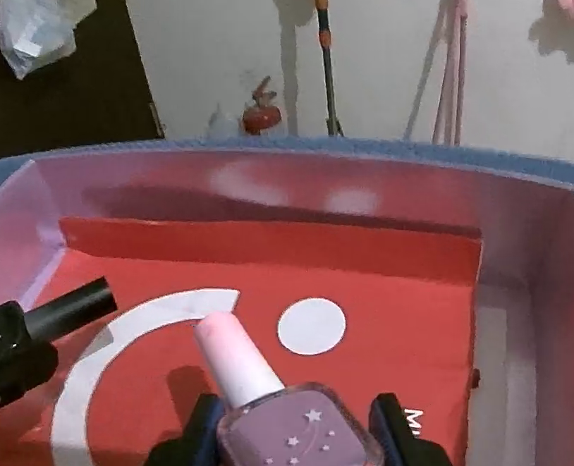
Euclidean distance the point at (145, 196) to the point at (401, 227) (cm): 14.2
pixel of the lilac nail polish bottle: (302, 456)
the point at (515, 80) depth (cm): 114.6
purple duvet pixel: Not in frame
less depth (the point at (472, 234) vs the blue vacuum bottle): Not in the image
